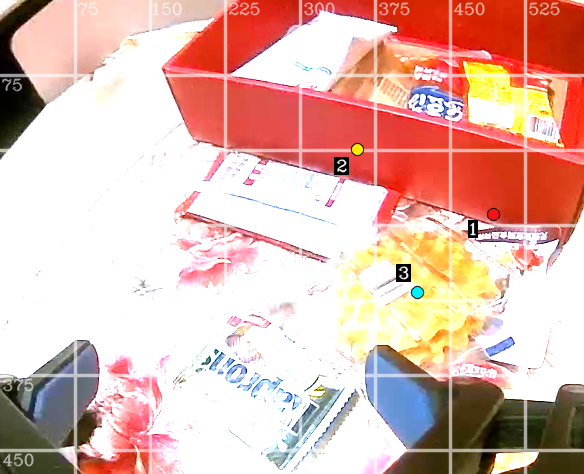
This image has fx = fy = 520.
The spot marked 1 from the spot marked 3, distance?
About 0.090 metres
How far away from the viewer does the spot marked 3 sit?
About 0.236 metres
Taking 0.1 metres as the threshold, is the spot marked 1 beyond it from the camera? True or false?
True
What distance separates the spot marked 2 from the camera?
About 0.309 metres
